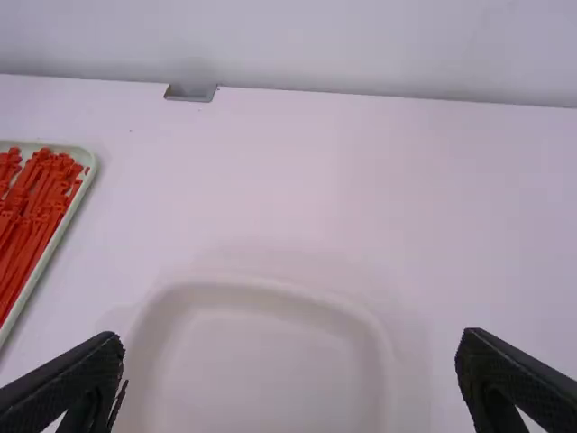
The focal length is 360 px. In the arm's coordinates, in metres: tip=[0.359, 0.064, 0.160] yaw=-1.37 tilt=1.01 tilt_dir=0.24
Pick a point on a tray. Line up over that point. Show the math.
Tray: at (85, 157)
Spot straight below the gripper: (308, 407)
Gap right in the picture ≈ -0.241 m
Gap up in the picture ≈ 0.246 m
Picture right, in the arm's axes = (cos(yaw), sin(yaw)) = (cos(-1.37), sin(-1.37)) = (0.199, -0.980)
Picture up, in the arm's axes = (-sin(yaw), cos(yaw)) = (0.980, 0.199)
Move = gap right × picture right + gap up × picture up = -0.241 × (0.199, -0.980) + 0.246 × (0.980, 0.199) = (0.193, 0.285) m
New position = tip + move = (0.359, 0.064) + (0.193, 0.285) = (0.552, 0.349) m
Length of the move = √(0.193² + 0.285²) = 0.344 m
Lined up already (within 0.02 m)? 0.344 ≥ 0.02, so no
